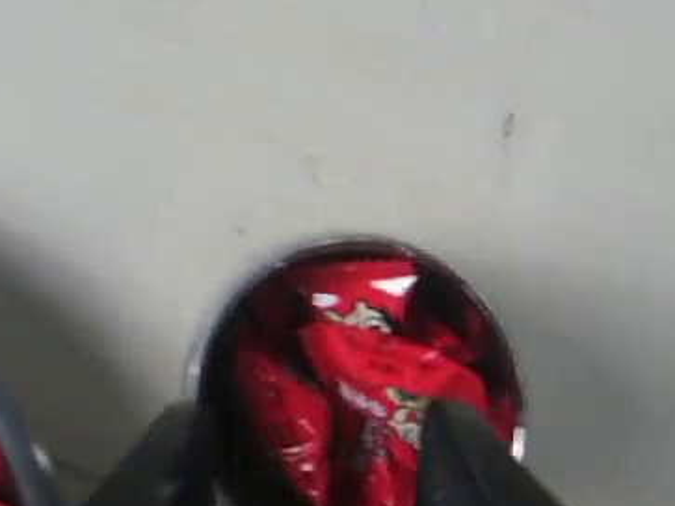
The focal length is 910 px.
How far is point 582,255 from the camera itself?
0.853 ft

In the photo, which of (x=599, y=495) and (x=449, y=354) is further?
(x=599, y=495)

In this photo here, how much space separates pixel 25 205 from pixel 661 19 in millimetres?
186

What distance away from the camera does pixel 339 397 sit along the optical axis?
0.196 metres

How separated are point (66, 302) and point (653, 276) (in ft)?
0.536

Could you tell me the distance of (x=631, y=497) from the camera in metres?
0.259

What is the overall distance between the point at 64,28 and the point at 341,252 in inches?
4.65

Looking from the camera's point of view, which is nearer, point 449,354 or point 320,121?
point 449,354

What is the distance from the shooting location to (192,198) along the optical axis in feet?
0.825

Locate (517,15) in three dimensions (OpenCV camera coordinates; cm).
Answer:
(5.1, -6.8, 26.0)

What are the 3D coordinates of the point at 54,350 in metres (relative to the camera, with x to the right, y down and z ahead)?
(-0.076, 0.026, 0.248)

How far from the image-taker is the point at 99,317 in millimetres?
249

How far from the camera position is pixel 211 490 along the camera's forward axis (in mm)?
113

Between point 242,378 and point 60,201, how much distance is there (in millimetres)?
92

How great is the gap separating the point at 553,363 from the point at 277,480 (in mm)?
99

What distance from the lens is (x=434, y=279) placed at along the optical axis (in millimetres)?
186

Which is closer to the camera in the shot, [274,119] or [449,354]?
[449,354]

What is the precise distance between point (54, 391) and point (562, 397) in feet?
0.456

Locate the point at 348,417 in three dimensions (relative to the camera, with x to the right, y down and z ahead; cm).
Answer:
(0.2, 3.5, 19.8)

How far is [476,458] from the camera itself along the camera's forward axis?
0.099 meters

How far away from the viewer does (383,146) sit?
0.256m
